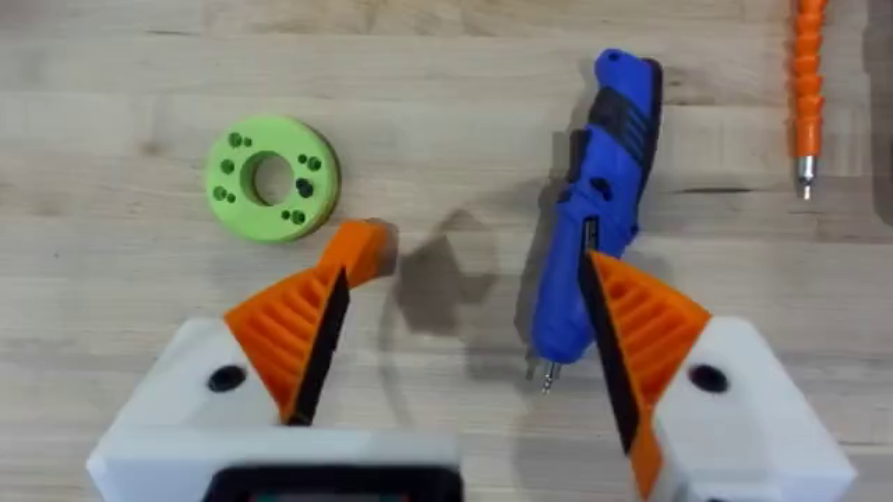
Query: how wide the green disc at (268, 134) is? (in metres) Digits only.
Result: 0.092
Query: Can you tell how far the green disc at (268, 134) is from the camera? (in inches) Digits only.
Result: 13.8
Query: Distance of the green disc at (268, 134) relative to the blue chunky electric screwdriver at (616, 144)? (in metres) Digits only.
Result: 0.231
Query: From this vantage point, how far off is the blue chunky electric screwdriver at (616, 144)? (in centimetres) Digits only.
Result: 32.1
